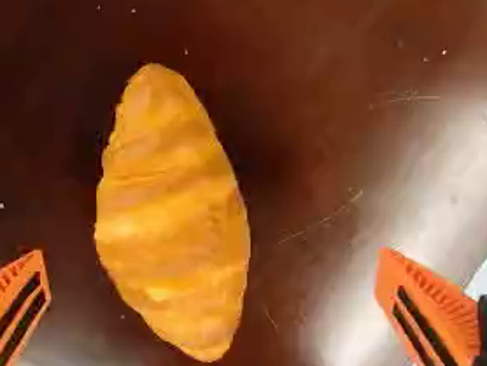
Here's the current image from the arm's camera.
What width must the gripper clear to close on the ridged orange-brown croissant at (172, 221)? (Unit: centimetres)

6.3cm

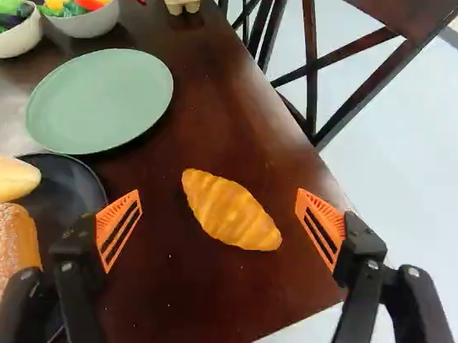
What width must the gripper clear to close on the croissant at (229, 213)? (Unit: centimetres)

6.6cm

